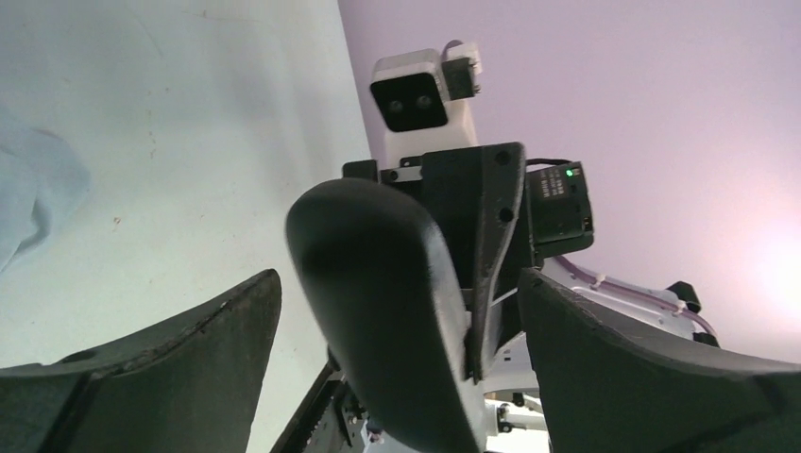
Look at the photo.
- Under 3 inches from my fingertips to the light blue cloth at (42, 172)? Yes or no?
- No.
